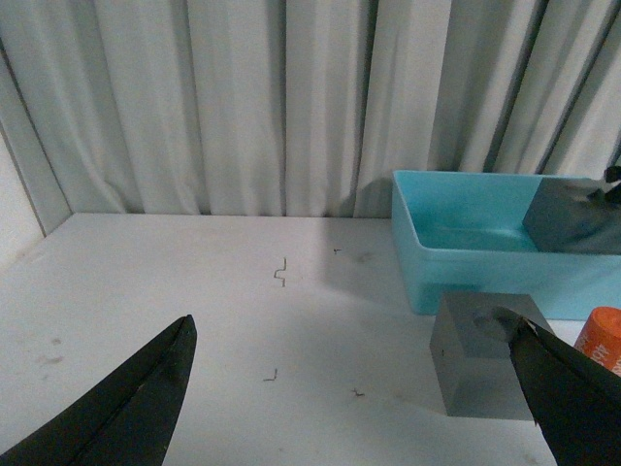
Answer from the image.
Do you know how far the fingertips are from the round-recess cube at 480,355 in inches? Leave out the unit.
Answer:
10.6
